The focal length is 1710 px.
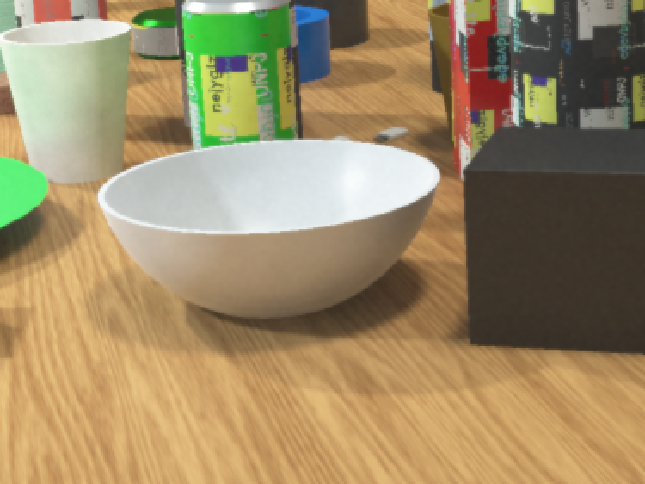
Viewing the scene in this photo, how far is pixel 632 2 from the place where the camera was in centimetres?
88.7

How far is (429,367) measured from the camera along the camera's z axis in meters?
0.782

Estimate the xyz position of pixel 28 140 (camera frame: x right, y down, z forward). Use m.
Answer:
(-0.192, -0.067, 1.128)

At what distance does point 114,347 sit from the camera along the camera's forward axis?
83.2 centimetres

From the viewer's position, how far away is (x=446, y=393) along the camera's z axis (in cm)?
75.3

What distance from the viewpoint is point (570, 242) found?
2.542 ft

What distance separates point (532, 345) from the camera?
0.796 meters

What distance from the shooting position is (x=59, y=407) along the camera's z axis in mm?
764

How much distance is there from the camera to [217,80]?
1042mm

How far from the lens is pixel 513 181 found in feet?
2.540
